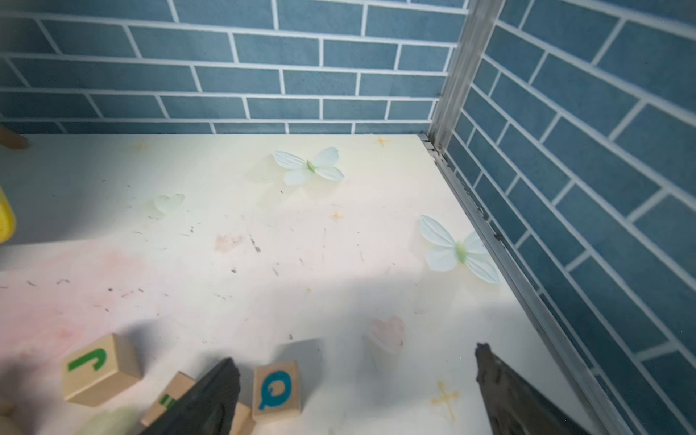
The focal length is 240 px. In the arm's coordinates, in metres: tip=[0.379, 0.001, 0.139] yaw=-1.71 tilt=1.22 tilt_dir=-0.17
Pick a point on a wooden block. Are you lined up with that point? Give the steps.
Wooden block: at (100, 369)
Where the gripper would land if lowered vertically: (335, 414)
Gap right in the image ≈ -0.163 m
Gap up in the image ≈ 0.016 m
Image right, in the arm's axes = (cos(yaw), sin(yaw)) = (cos(-1.71), sin(-1.71)) = (-0.139, -0.990)
Image up, in the arm's axes = (-sin(yaw), cos(yaw)) = (0.990, -0.139)
Move = gap right * image right + gap up * image up = -0.163 * (-0.139, -0.990) + 0.016 * (0.990, -0.139) = (0.038, 0.159) m
New position = tip + move = (0.379, 0.001) + (0.038, 0.159) = (0.417, 0.160) m
Distance to move = sqrt(0.038^2 + 0.159^2) = 0.163 m
Lined up (within 0.02 m)? 0.163 >= 0.02, so no
